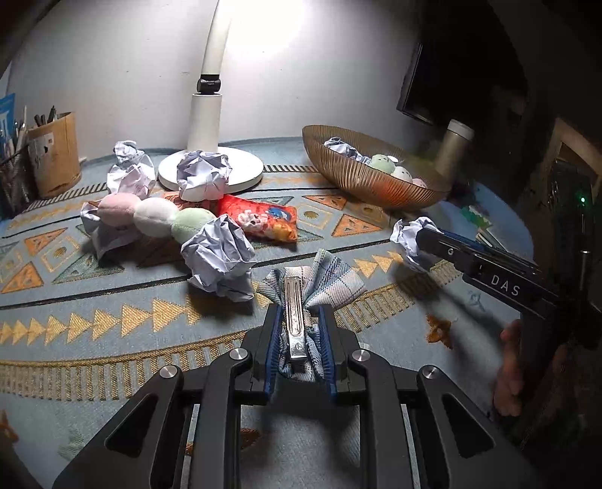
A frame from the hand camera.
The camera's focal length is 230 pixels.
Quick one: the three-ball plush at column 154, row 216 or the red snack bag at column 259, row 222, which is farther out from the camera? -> The red snack bag.
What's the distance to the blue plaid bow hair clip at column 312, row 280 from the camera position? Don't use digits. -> Five inches.
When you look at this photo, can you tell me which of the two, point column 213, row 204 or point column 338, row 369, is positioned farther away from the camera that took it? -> Point column 213, row 204.
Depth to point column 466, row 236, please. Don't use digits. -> Fourteen inches.
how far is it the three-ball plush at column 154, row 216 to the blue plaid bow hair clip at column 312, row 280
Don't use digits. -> Five inches.
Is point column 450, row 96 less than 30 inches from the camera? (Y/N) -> Y.
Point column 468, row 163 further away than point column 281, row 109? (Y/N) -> Y.
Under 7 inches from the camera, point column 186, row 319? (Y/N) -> Y.
